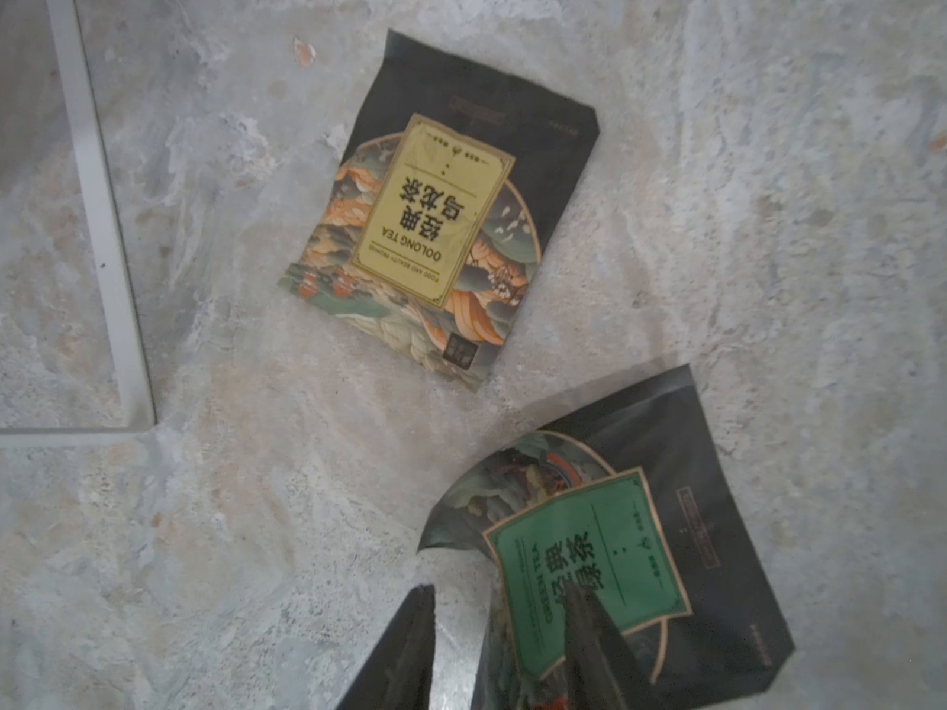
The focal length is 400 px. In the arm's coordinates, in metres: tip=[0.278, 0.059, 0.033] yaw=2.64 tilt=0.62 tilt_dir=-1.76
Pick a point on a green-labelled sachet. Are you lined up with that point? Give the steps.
Green-labelled sachet: at (599, 554)
Spot straight below the gripper: (511, 584)
Offset right in the picture ~ 0.023 m
Offset up in the picture ~ 0.007 m
Picture right, in the arm's axes = (cos(yaw), sin(yaw)) = (cos(2.64), sin(2.64)) = (-0.877, 0.481)
Picture up, in the arm's axes = (-sin(yaw), cos(yaw)) = (-0.481, -0.877)
Move = offset right * picture right + offset up * picture up = 0.023 * (-0.877, 0.481) + 0.007 * (-0.481, -0.877) = (-0.024, 0.005) m
Target = tip + move = (0.278, 0.059) + (-0.024, 0.005) = (0.254, 0.064) m
Distance to move = sqrt((-0.024)**2 + 0.005**2) = 0.025 m
Lined up (within 0.02 m)? 0.025 >= 0.02, so no
